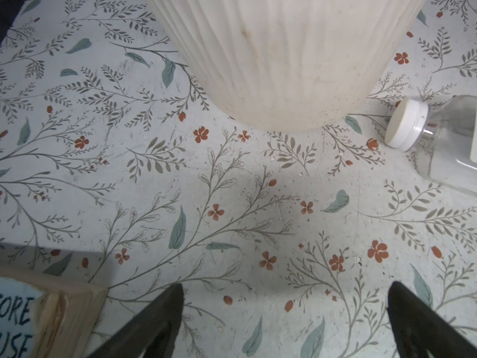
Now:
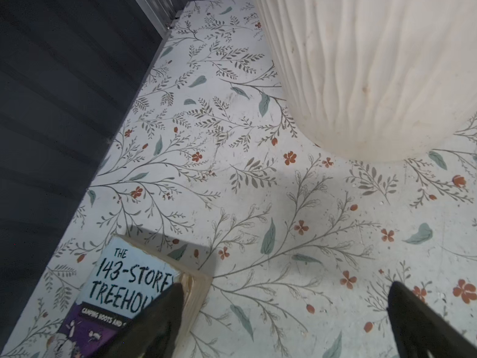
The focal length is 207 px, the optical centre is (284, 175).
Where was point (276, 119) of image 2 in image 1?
[184, 90]
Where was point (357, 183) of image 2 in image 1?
[275, 156]
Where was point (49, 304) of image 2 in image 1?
out of view
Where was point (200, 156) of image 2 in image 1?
[87, 141]
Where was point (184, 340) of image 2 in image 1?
out of view
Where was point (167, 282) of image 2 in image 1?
[29, 309]
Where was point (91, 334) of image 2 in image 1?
out of view
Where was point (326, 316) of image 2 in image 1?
[245, 304]
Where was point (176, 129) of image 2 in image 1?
[49, 109]
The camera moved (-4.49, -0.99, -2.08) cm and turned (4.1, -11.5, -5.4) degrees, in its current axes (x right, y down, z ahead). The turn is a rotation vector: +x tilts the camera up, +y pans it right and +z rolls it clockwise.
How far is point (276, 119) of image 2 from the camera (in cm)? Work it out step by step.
Match in image 1: (184, 90)
Lens distortion: small
Without the rotation = (184, 90) rotated by (-4.1, 11.5, 5.4) degrees = (240, 106)
Shift in x = 240 - 276 = -36 px
Pixels from centre = 240 - 284 = -44 px
Depth = (focal length * move right - pixels from centre * move ahead) / shift = (207 * (-4.49) - (-44) * (-2.08)) / (-36) = (-929.43 - 91.52) / (-36) = -1020.95 / (-36) = 28.4 cm
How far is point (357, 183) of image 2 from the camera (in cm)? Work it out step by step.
Match in image 1: (275, 156)
Lens distortion: small
Without the rotation = (275, 156) rotated by (-4.1, 11.5, 5.4) degrees = (318, 172)
Shift in x = 318 - 357 = -39 px
Pixels from centre = 318 - 284 = 34 px
Depth = (focal length * move right - pixels from centre * move ahead) / shift = (207 * (-4.49) - 34 * (-2.08)) / (-39) = (-929.43 - (-70.72)) / (-39) = -858.71 / (-39) = 22.0 cm
